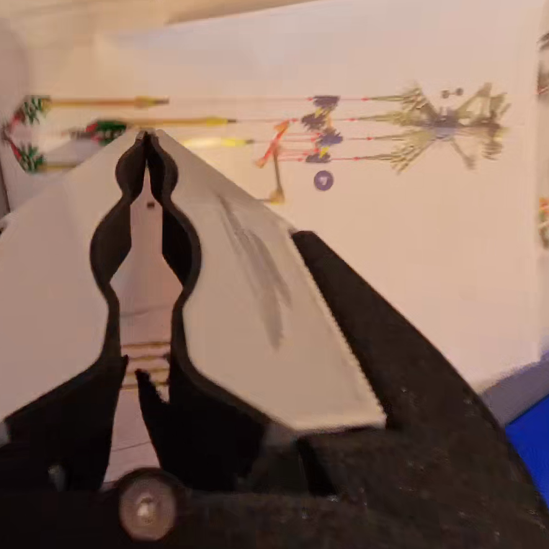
Between point 541,254 and point 207,141, the one lying at greater depth is point 541,254.
Between point 199,189 and point 365,58, the one lying at greater depth is point 365,58.
Between point 541,424 and point 38,340, the one lying at greater depth is point 541,424.
Point 38,340 and point 541,424 sit about 0.241 m from each other.
